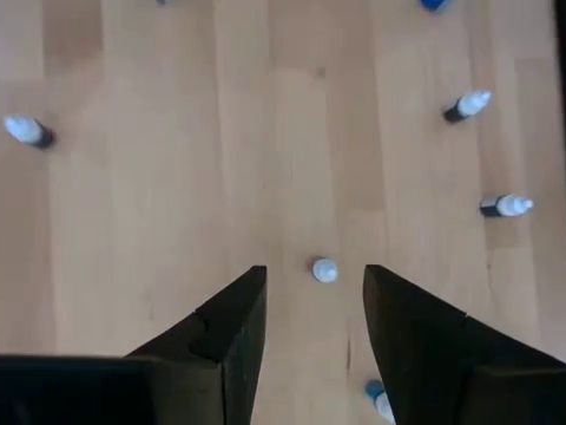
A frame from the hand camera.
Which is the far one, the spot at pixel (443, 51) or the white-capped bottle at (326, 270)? spot at pixel (443, 51)
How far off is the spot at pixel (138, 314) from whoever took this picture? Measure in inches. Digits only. 12.2
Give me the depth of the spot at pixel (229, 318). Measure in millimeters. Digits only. 71
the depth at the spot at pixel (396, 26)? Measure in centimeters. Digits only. 36.7
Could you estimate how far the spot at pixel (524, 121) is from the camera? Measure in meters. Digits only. 0.387
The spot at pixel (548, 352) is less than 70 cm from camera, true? Yes
